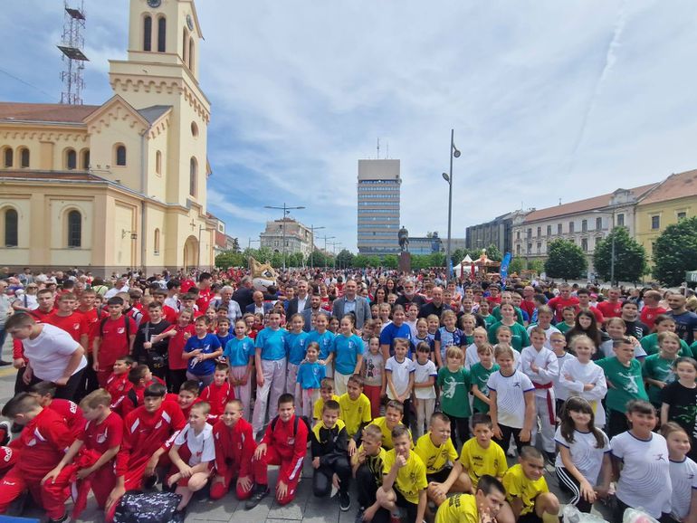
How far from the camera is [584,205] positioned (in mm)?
62406

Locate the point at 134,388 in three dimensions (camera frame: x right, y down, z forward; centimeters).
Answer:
(-272, 162, 426)

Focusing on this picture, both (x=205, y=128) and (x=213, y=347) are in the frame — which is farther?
(x=205, y=128)

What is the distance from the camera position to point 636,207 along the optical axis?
4781cm

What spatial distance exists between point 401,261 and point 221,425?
52.9 feet

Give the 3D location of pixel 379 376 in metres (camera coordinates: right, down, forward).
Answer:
(0.48, 1.78, 5.17)

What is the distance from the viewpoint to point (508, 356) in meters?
4.02

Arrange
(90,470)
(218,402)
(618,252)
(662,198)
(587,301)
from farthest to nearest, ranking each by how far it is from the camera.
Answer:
(662,198)
(618,252)
(587,301)
(218,402)
(90,470)

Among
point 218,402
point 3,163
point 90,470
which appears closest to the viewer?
point 90,470

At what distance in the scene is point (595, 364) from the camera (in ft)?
14.0

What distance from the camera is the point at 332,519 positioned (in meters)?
3.31

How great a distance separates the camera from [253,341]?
540 centimetres

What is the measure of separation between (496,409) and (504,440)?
406mm

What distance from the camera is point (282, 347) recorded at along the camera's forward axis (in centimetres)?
536

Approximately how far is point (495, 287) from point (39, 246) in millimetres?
27393

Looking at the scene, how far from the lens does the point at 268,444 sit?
3902 mm

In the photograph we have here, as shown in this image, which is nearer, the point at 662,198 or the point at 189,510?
the point at 189,510

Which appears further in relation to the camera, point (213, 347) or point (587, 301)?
point (587, 301)

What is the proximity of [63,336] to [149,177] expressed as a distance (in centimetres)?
2620

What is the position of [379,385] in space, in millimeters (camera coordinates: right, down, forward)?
(477, 1889, 5125)

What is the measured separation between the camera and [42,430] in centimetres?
339

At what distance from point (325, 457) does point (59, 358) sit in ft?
11.8

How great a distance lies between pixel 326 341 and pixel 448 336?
78.1 inches
